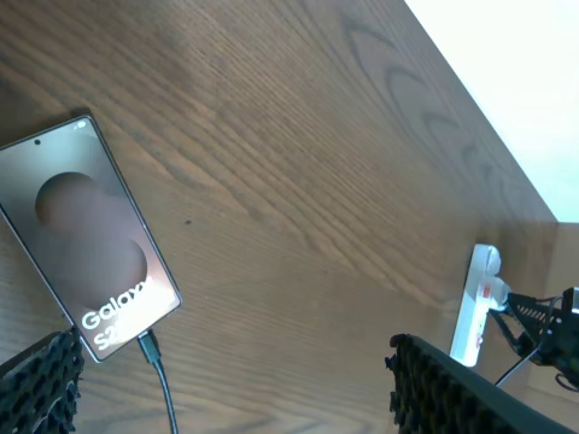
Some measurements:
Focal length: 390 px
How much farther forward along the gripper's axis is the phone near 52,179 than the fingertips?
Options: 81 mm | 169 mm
169 mm

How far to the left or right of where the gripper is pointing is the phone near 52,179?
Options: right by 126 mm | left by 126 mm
left by 126 mm

